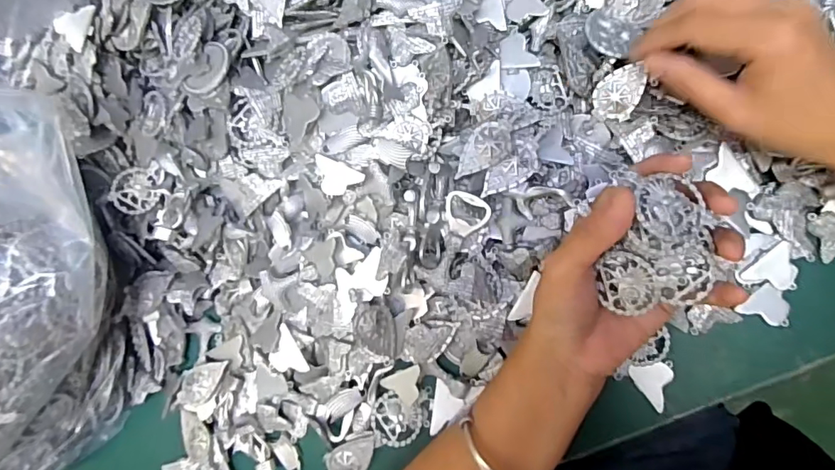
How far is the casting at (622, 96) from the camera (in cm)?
32.2
